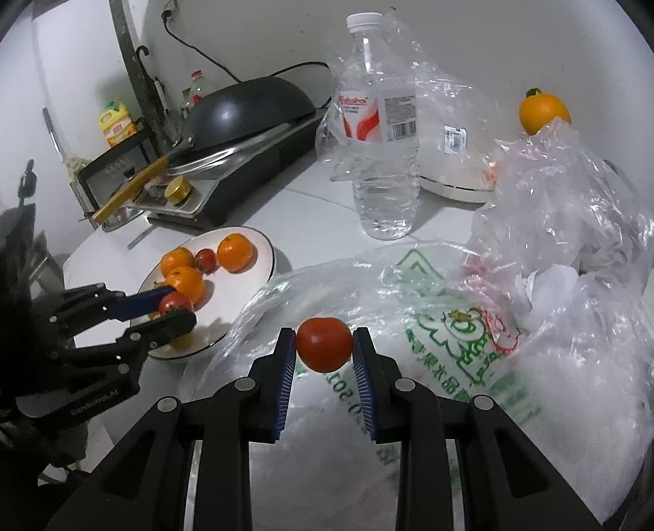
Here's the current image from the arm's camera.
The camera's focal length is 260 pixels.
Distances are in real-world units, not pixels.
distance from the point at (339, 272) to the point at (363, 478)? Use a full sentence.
A straight line from the point at (339, 272) to the point at (363, 478) would be 148mm long.
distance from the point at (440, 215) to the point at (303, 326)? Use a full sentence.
The segment joining the point at (440, 215) and the point at (303, 326) has a length of 240mm.
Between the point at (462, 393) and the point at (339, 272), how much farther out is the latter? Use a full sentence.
The difference in camera distance, the point at (339, 272) minus the point at (462, 393), is 50mm.
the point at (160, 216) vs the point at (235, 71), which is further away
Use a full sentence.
Of the point at (160, 216) and the point at (235, 71), the one with the larger depth is the point at (235, 71).
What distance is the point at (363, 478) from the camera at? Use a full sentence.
The scene depth at the point at (363, 478) is 121mm.
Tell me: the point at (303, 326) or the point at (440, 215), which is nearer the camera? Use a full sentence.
Comparing how far the point at (303, 326) and the point at (440, 215) are from the camera, the nearer is the point at (303, 326).
